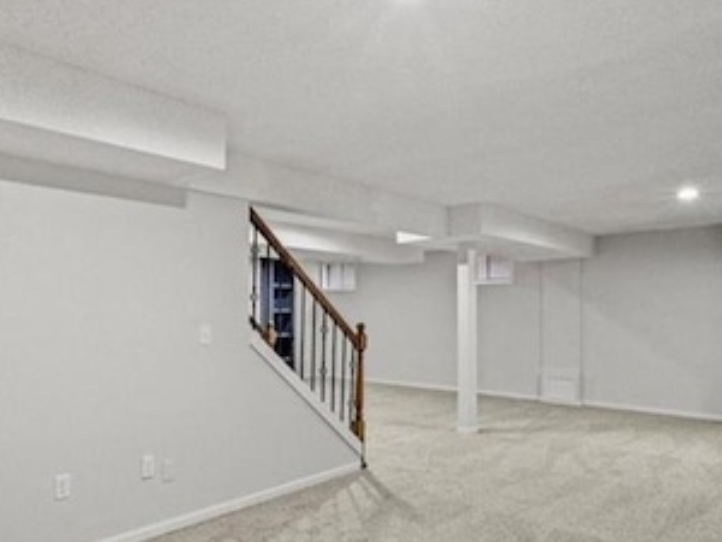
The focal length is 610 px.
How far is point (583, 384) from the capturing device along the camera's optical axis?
355 inches

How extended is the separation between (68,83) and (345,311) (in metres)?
9.04

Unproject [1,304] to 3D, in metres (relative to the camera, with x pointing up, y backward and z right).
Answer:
(-0.17, -2.84, -1.79)

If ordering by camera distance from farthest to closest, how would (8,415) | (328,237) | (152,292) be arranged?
(328,237) > (152,292) > (8,415)

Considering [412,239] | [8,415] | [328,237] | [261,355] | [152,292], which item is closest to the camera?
[8,415]

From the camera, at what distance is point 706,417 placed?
808 cm

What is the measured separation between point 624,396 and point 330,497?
5.72 metres

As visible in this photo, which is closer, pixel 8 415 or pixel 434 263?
pixel 8 415

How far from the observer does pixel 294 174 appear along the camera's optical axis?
15.4ft

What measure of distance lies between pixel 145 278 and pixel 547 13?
97.0 inches

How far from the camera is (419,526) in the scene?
12.6ft

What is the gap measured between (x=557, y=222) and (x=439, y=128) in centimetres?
443

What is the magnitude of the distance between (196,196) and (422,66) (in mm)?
1741

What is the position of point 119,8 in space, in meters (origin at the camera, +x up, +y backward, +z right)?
(0.94, -2.20, -0.89)

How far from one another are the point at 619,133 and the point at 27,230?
3.44m

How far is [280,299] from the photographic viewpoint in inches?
352

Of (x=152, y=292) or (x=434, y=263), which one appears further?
(x=434, y=263)

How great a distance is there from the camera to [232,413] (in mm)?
4038

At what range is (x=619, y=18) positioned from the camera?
7.98 ft

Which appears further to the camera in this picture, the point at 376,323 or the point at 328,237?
the point at 376,323

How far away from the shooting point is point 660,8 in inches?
93.2

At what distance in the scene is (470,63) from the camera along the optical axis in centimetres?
282

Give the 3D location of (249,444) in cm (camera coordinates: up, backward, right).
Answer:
(-122, -415, -80)
